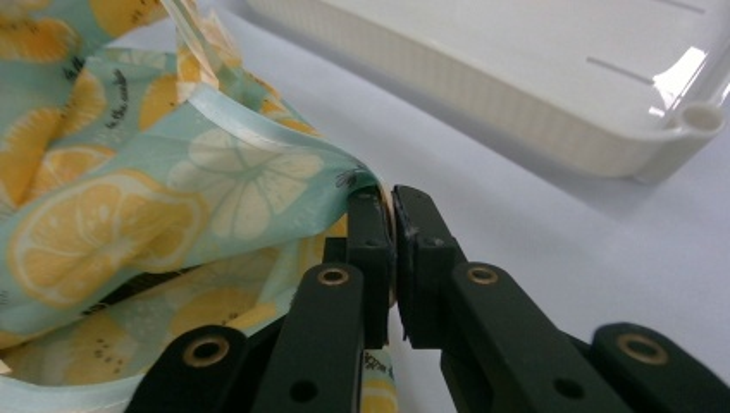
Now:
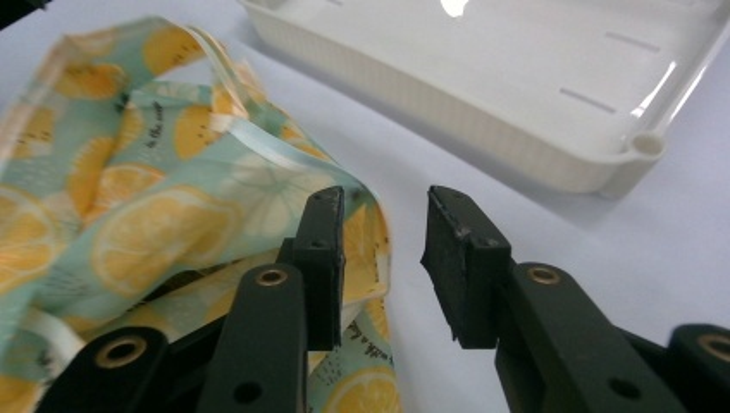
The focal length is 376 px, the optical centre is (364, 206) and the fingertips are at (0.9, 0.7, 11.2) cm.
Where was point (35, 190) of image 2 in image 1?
out of view
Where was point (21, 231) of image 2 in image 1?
out of view
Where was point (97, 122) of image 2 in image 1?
[40, 90]
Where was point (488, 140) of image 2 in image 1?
[504, 115]
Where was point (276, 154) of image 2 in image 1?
[245, 128]
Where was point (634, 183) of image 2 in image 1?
[679, 164]
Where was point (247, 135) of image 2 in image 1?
[209, 104]
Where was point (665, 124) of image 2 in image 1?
[721, 94]
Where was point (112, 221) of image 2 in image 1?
[38, 211]
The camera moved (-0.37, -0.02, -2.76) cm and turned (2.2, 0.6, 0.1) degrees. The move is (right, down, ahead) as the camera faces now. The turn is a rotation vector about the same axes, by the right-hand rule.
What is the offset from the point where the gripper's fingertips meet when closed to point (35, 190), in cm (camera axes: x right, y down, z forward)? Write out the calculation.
In image 1: out of view, so can't triangulate
Depth ≈ 14.9 cm
Right of the camera ≈ -13.2 cm
Down from the camera ≈ -0.6 cm
From the fingertips = (right, down, depth) - fingertips = (-13.2, -0.6, 14.9) - (0.9, 0.7, 11.2) = (-14.1, -1.3, 3.7) cm
Is that point where the fingertips would close? no
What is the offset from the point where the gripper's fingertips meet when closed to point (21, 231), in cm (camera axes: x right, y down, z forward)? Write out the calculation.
In image 1: out of view, so can't triangulate
Depth ≈ 14.5 cm
Right of the camera ≈ -13.4 cm
Down from the camera ≈ 1.0 cm
From the fingertips = (right, down, depth) - fingertips = (-13.4, 1.0, 14.5) - (0.9, 0.7, 11.2) = (-14.3, 0.3, 3.3) cm
Is that point where the fingertips would close? no
